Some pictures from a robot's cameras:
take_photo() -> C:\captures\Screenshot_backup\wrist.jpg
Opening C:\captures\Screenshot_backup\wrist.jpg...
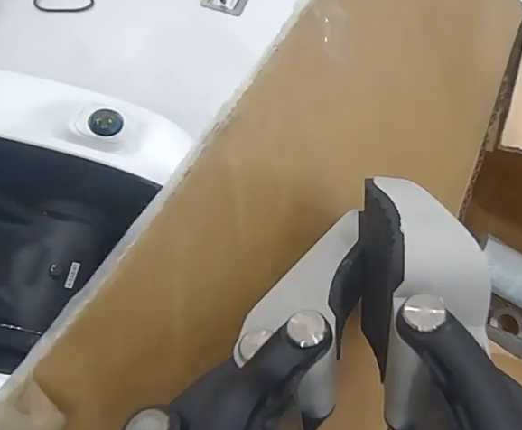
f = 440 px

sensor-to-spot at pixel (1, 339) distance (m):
0.65
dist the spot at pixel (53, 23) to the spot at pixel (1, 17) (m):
0.14
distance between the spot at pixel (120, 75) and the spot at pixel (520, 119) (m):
1.22
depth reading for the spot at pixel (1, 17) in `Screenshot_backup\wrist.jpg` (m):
1.38
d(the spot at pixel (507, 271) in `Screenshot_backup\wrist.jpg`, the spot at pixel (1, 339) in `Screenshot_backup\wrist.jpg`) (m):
0.64
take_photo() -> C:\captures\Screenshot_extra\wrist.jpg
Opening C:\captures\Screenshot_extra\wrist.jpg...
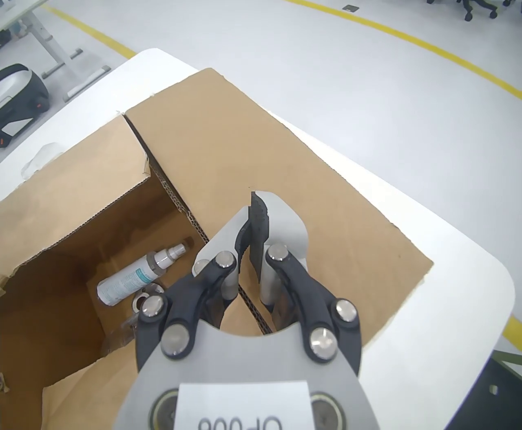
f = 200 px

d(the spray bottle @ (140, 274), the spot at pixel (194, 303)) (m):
0.25
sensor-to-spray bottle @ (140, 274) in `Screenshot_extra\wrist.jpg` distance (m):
0.27
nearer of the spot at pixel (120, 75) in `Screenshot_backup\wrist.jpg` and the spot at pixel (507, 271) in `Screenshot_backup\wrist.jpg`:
spot at pixel (507, 271) in `Screenshot_backup\wrist.jpg`
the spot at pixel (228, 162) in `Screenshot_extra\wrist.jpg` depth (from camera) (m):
0.17
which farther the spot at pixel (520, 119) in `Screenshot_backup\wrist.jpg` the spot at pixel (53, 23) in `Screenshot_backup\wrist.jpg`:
spot at pixel (53, 23) in `Screenshot_backup\wrist.jpg`
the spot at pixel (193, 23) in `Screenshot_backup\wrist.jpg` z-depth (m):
1.33
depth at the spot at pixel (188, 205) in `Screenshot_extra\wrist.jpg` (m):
0.16
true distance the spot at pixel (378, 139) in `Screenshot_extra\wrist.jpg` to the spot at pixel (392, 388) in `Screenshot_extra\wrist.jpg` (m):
1.16
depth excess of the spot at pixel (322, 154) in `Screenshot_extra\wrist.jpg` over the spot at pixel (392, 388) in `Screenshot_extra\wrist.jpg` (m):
0.13
